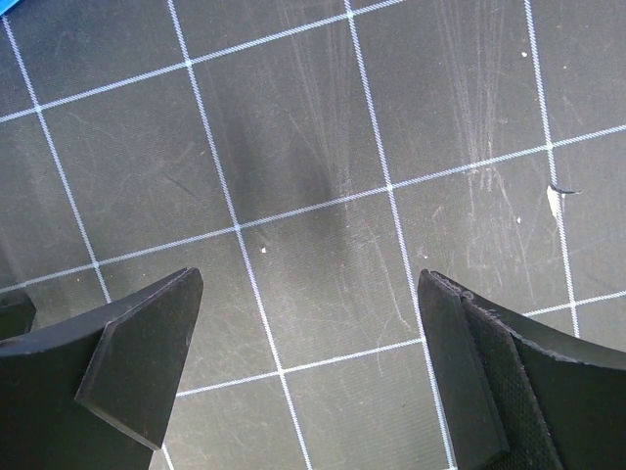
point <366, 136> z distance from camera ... 244 mm
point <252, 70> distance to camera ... 239 mm
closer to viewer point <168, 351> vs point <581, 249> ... point <168, 351>
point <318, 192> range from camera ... 251 mm
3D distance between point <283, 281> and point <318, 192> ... 65 mm
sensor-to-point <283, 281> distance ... 263 mm
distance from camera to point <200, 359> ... 276 mm
